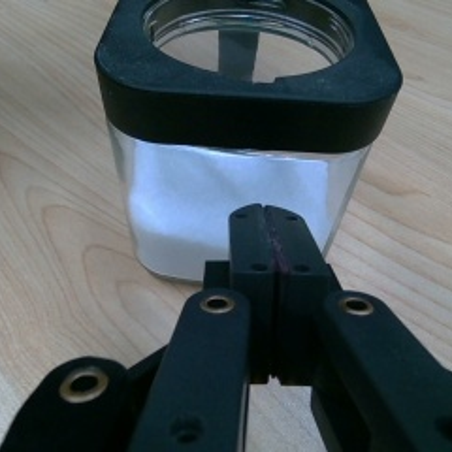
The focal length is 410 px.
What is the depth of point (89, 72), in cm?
24.0
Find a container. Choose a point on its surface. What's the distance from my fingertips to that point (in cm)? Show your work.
Where the fingertips would meet: at (261, 249), depth ≈ 11.2 cm
Container: at (251, 85), depth ≈ 8.9 cm
Forward = object depth - fingertip depth = 8.9 - 11.2 = -2.3 cm
Right of the fingertips ≈ -0.4 cm
Down from the fingertips ≈ -3.7 cm
Total distance = sqrt(forward^2 + right^2 + down^2) = sqrt((-2.3)^2 + (-0.4)^2 + (-3.7)^2) = 4.4 cm
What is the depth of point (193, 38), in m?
0.136
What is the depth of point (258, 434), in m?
0.119
